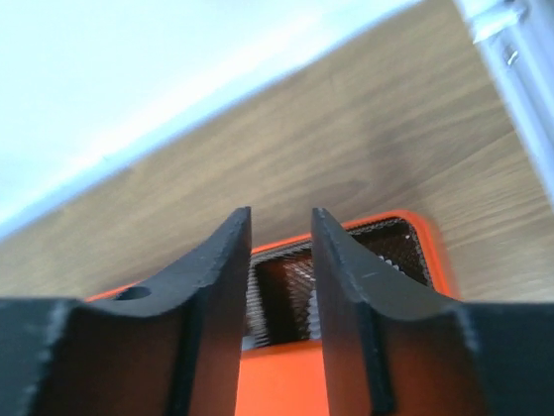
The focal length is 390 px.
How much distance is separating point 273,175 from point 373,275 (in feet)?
0.68

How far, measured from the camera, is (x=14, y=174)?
375 mm

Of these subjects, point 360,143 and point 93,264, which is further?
point 93,264

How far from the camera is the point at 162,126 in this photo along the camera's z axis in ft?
1.17

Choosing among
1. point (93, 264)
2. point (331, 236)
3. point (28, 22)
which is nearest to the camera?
point (331, 236)

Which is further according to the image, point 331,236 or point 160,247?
point 160,247

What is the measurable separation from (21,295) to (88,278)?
0.12 m

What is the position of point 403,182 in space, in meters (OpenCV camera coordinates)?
(0.081, -0.016, 0.246)

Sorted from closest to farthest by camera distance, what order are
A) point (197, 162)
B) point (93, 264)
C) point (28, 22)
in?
point (28, 22), point (197, 162), point (93, 264)

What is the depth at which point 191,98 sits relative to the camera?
33.6 cm

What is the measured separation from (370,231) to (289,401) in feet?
0.32

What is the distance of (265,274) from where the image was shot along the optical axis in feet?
0.79

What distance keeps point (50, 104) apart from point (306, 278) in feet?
0.79

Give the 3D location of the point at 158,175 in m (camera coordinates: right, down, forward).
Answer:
(-0.109, -0.029, 0.354)

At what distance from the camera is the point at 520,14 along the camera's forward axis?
23.8 centimetres

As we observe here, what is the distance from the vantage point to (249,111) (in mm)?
309

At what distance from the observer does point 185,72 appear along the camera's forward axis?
0.31 meters

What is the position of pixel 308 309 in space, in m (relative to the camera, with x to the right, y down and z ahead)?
(0.019, 0.060, 0.231)

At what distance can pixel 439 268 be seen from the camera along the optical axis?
0.635ft

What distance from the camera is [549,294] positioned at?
198mm

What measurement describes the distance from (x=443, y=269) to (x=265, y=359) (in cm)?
10.3

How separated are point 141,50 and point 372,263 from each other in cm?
24.4

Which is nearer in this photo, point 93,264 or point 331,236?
point 331,236
